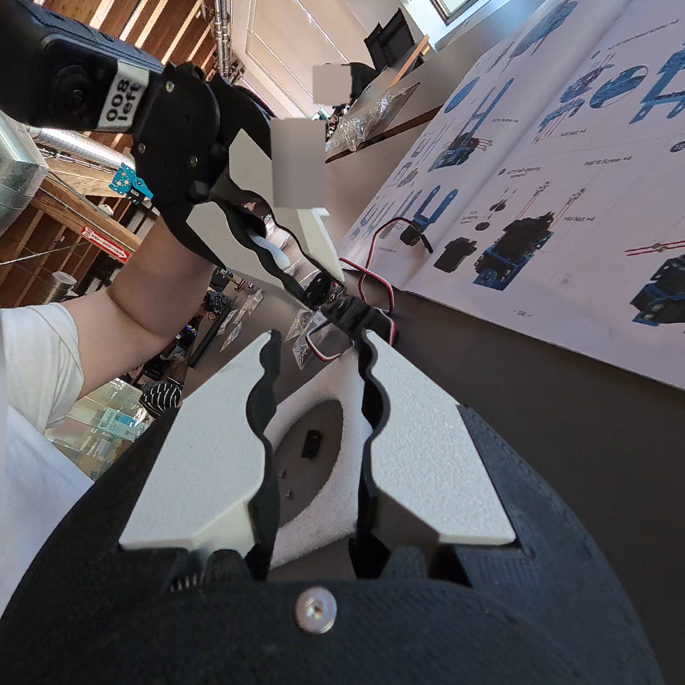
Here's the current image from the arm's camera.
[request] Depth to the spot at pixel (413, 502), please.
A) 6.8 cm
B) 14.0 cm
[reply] A)
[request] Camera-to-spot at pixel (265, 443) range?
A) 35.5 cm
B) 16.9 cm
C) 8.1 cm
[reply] C)
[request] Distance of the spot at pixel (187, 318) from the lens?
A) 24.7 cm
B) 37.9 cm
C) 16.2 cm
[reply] B)
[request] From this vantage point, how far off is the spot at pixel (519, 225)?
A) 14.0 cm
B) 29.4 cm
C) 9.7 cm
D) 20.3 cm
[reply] D)
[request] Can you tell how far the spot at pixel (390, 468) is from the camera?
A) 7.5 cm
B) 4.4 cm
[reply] A)
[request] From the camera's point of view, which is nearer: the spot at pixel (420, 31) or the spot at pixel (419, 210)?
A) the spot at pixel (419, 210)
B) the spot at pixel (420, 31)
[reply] A)
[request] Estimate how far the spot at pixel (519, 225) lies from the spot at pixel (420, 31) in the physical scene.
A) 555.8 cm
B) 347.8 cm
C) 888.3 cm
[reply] A)
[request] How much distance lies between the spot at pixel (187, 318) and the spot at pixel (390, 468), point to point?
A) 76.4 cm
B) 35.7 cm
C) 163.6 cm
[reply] B)
